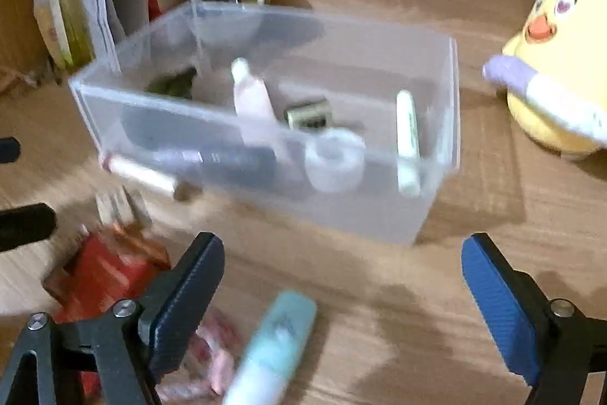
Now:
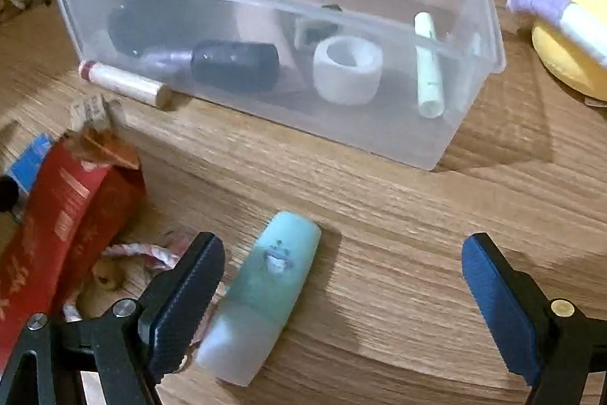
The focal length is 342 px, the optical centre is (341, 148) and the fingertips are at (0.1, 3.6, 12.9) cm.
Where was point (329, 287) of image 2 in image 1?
[326, 348]
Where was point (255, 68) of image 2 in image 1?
[256, 168]
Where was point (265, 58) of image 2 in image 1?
[264, 158]
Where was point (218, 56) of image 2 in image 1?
[224, 158]
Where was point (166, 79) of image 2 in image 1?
[180, 173]
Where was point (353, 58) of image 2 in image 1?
[339, 155]
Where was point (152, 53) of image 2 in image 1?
[165, 150]
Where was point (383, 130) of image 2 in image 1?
[368, 212]
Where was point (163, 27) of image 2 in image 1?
[173, 126]
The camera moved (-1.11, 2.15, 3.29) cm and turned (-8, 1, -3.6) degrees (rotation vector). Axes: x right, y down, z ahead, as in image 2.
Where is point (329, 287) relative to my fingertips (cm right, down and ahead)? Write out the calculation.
Match in image 1: (326, 348)
Lens distortion: too large to triangulate
Depth ≈ 12.9 cm
Right of the camera ≈ -0.5 cm
Down from the camera ≈ 5.5 cm
Offset = (right, down, depth) − fingertips = (-0.5, 5.5, 12.9) − (0.1, 3.6, 12.9) = (-0.6, 1.9, 0.0) cm
Would the fingertips close on that exact spot? no
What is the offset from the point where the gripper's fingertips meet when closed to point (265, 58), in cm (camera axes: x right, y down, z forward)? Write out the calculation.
Match in image 1: (264, 158)
Lens distortion: too large to triangulate
Depth ≈ 14.8 cm
Right of the camera ≈ -3.4 cm
Down from the camera ≈ -4.1 cm
Offset = (right, down, depth) − fingertips = (-3.4, -4.1, 14.8) − (0.1, 3.6, 12.9) = (-3.5, -7.7, 1.9) cm
Would the fingertips close on that exact spot? no
